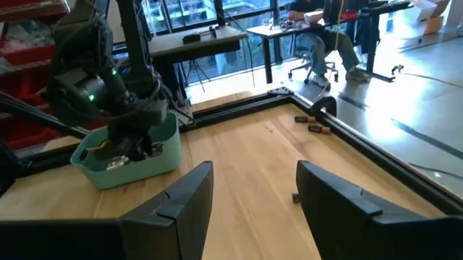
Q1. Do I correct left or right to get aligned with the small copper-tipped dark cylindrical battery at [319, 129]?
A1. right

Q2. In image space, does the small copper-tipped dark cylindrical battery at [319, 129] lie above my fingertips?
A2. yes

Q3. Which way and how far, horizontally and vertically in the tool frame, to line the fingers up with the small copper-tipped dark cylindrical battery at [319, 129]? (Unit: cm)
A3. right 17.2 centimeters, down 12.6 centimeters

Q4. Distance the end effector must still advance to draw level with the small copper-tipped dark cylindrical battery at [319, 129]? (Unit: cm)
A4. 38.9 centimeters

